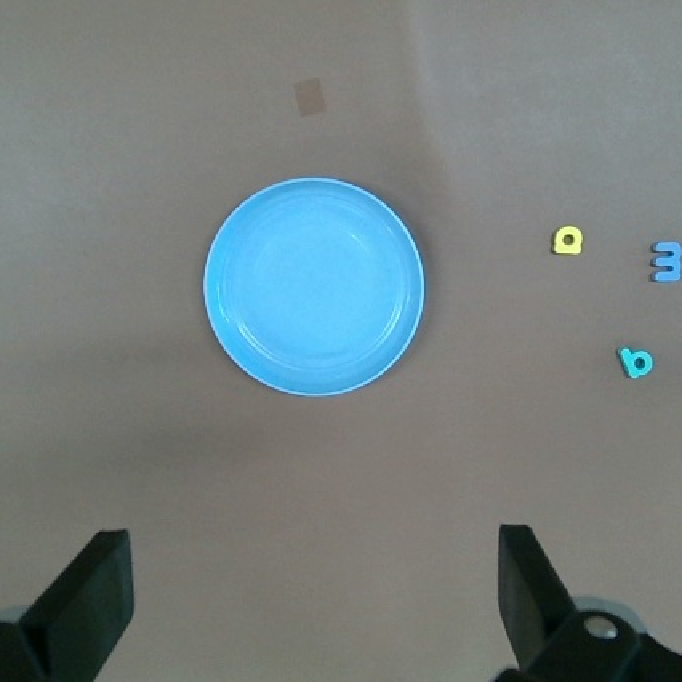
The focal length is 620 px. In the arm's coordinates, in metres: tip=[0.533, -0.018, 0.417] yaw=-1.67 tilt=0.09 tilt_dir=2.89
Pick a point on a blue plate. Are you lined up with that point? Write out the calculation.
Blue plate: pixel (314, 269)
Spot straight below the gripper: (352, 294)
Offset right in the image ≈ -0.035 m
Offset up in the image ≈ 0.024 m
Image right, in the arm's axes = (cos(yaw), sin(yaw)) = (cos(-1.67), sin(-1.67)) = (-0.099, -0.995)
Image up, in the arm's axes = (-sin(yaw), cos(yaw)) = (0.995, -0.099)
Move = offset right * image right + offset up * image up = -0.035 * (-0.099, -0.995) + 0.024 * (0.995, -0.099) = (0.027, 0.032) m
New position = tip + move = (0.533, -0.018) + (0.027, 0.032) = (0.560, 0.014) m
Length of the move = sqrt(0.027^2 + 0.032^2) = 0.042 m
Lined up (within 0.02 m)? 0.042 >= 0.02, so no
